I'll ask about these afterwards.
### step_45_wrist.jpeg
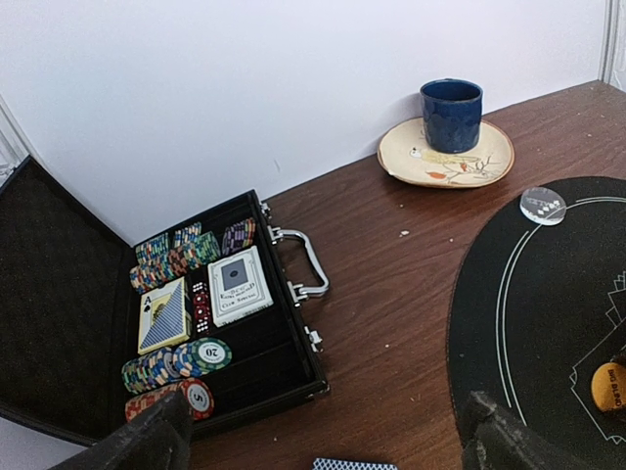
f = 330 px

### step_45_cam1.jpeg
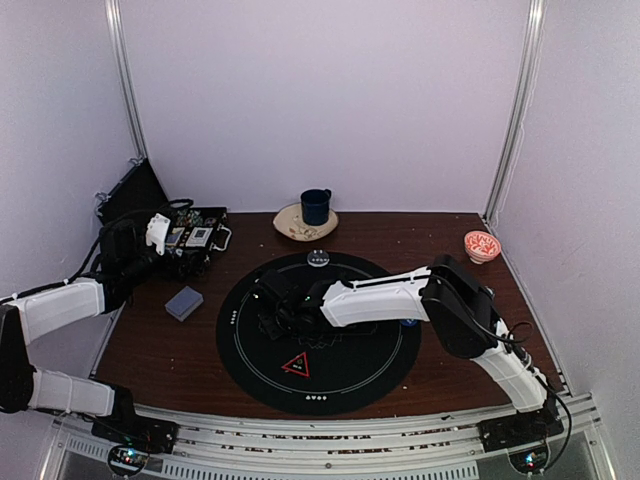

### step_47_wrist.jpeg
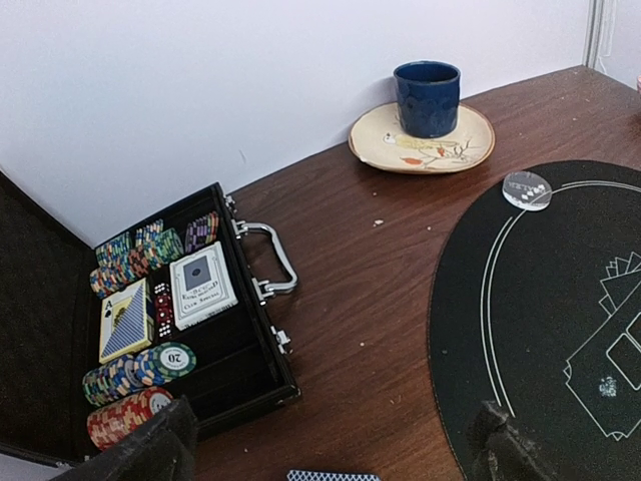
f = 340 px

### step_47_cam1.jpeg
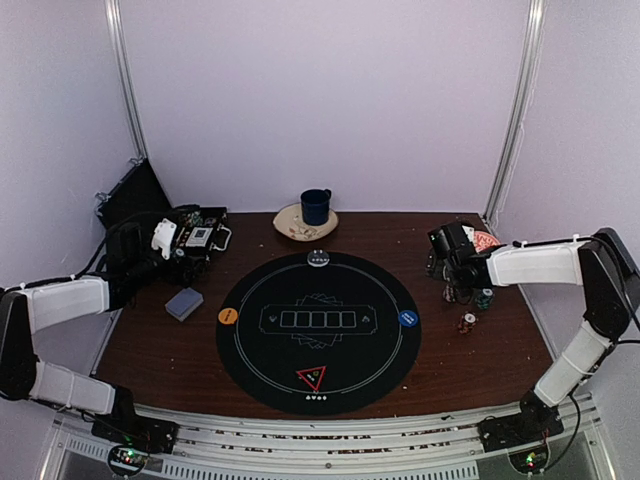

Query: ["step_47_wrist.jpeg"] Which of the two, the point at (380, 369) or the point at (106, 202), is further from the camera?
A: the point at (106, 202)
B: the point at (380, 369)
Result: A
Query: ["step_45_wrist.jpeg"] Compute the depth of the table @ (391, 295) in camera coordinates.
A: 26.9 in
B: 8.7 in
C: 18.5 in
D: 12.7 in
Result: D
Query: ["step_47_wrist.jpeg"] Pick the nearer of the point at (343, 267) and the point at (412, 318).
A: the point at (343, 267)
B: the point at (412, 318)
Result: B
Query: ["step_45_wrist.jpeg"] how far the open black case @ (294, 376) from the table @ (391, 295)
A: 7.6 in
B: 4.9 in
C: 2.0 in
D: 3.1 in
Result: B
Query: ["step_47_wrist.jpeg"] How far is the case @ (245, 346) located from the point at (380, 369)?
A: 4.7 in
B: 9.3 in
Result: A
